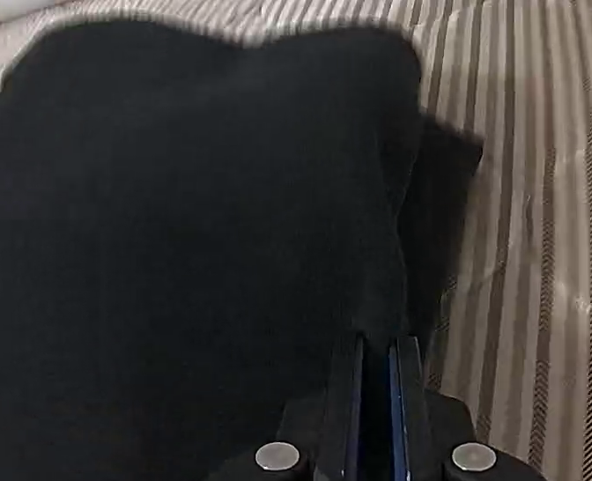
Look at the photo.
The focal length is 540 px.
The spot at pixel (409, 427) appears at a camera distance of 8 centimetres.
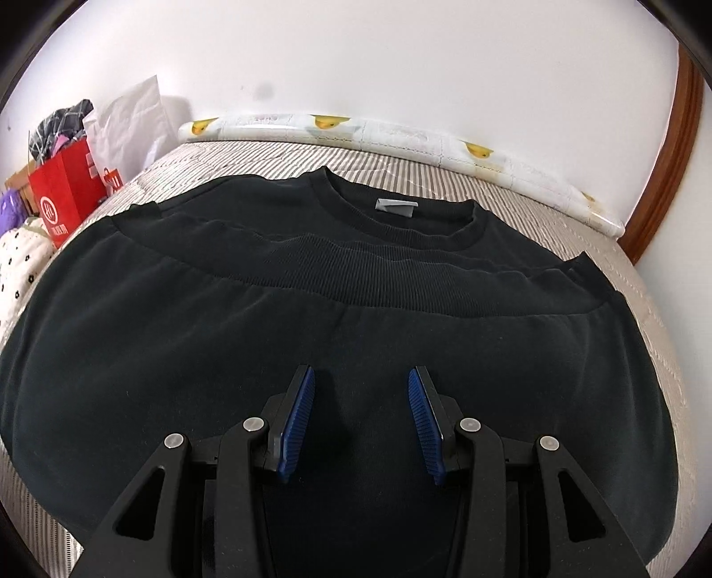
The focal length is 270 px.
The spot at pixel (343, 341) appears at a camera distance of 14 centimetres.
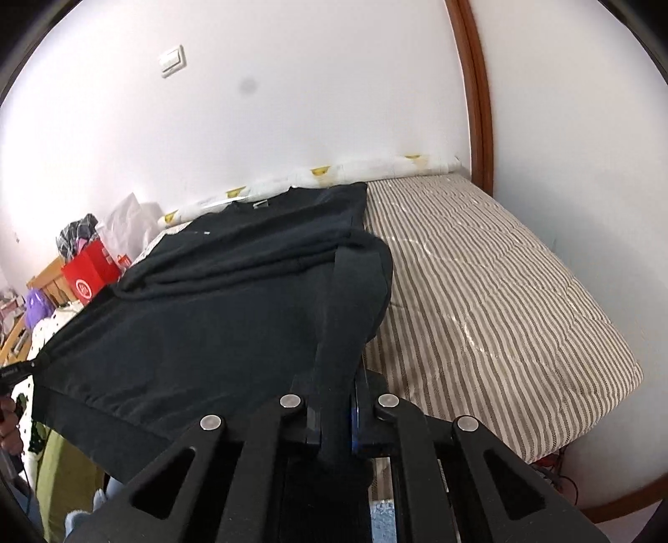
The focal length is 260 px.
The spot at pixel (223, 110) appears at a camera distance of 56 centimetres.
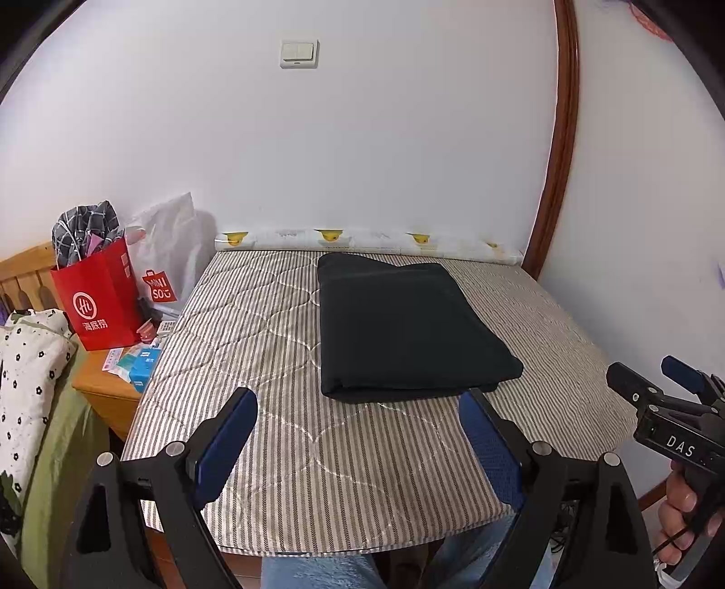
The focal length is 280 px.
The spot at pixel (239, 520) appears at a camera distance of 19 centimetres.
